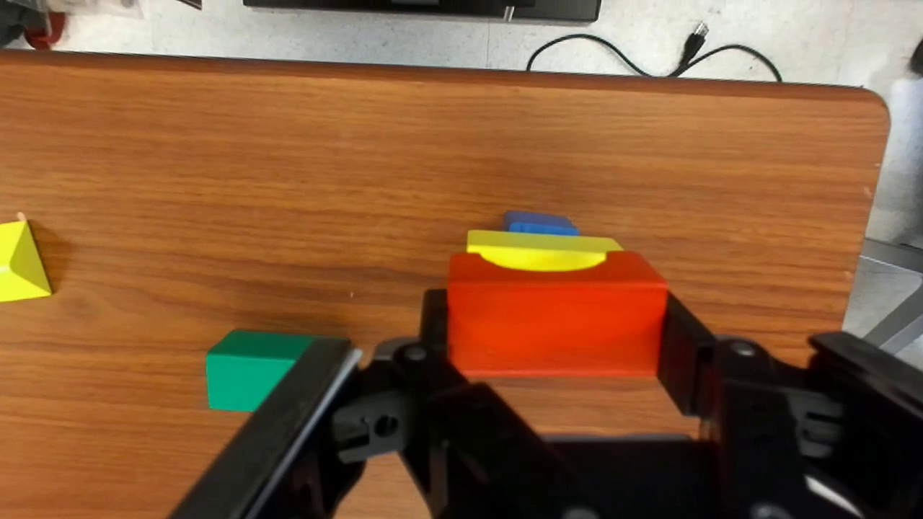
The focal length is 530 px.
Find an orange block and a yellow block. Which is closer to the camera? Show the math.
Orange block: pixel (556, 328), depth ≈ 15.7 cm
Yellow block: pixel (544, 249), depth ≈ 17.9 cm
Depths: 15.7 < 17.9
Closer: orange block
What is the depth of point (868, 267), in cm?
107.2
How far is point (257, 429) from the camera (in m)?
0.095
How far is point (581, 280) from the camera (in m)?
0.158
